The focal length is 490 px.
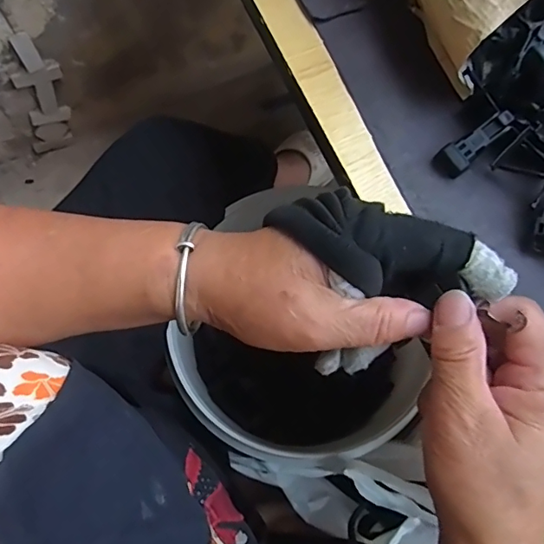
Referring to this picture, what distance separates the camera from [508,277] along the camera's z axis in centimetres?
21.5

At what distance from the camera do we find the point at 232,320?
223mm

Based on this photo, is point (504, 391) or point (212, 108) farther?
point (212, 108)

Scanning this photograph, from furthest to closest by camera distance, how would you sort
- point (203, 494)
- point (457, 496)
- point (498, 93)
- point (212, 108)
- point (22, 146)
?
point (212, 108) > point (22, 146) > point (498, 93) > point (203, 494) > point (457, 496)

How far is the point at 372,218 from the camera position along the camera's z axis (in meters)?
0.213

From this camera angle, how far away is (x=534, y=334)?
212 millimetres

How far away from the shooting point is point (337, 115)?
0.342 metres

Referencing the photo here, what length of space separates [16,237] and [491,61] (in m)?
0.330

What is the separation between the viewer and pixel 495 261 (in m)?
0.214

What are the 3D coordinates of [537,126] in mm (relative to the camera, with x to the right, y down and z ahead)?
(171, -93, 317)

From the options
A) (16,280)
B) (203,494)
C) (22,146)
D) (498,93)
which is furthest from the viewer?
(22,146)

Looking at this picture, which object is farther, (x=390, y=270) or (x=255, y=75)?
(x=255, y=75)

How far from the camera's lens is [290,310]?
210 mm

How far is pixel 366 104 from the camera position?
347 mm

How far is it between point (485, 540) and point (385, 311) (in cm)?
10.0

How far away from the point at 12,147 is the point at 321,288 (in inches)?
32.73

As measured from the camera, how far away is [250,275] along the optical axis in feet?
0.709

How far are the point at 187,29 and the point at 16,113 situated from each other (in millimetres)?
311

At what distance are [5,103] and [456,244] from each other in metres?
0.790

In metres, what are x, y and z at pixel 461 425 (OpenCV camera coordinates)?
(0.077, 0.063, 0.201)

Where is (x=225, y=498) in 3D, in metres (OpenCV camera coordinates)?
(-0.030, 0.148, 0.322)

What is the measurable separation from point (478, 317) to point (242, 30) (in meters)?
0.778
